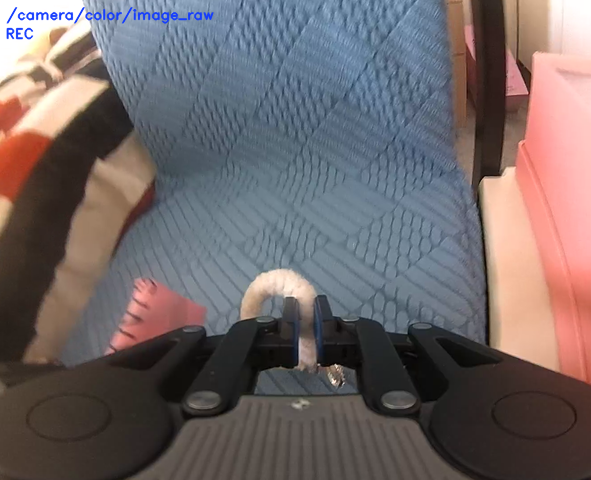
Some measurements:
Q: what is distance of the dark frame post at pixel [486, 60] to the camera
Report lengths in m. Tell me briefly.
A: About 0.201 metres.
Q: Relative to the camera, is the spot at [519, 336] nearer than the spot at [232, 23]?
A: Yes.
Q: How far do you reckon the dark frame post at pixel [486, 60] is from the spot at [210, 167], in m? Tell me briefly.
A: approx 0.300 metres
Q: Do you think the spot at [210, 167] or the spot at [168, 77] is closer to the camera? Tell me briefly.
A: The spot at [168, 77], it seems.
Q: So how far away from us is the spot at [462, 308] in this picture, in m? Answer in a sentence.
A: That's 0.193 metres.
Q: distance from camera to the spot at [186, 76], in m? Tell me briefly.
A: Somewhere near 0.293 metres.
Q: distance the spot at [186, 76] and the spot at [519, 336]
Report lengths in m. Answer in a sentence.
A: It's about 0.362 metres.
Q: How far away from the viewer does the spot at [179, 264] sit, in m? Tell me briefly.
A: 0.285 metres from the camera.
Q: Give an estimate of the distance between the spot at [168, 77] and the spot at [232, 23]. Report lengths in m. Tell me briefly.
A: Around 0.090 metres, point to point.
